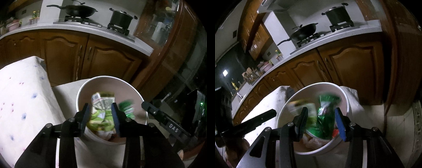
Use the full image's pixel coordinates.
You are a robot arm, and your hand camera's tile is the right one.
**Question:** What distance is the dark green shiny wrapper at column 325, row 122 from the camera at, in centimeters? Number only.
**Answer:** 15.5

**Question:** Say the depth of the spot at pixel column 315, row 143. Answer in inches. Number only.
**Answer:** 7.5

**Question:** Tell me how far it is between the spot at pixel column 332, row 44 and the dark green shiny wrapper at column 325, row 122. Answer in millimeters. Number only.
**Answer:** 486

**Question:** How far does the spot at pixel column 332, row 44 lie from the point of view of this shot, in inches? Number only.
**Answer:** 18.3

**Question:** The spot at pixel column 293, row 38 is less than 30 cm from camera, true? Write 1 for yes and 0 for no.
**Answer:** 0

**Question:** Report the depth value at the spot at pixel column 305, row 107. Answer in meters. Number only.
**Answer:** 0.121

